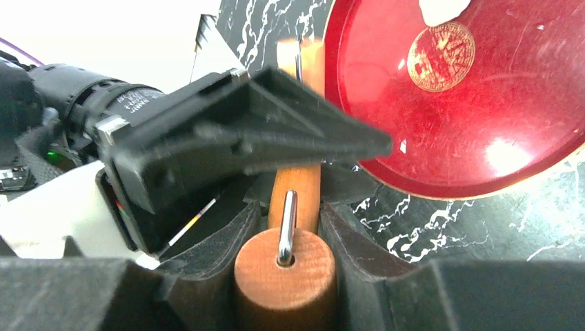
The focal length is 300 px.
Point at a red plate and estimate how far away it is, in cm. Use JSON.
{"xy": [468, 85], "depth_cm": 30.0}
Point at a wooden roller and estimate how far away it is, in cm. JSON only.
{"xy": [285, 291], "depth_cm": 8.4}
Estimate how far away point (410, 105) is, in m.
0.35
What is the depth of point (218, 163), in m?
0.12
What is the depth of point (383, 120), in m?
0.38
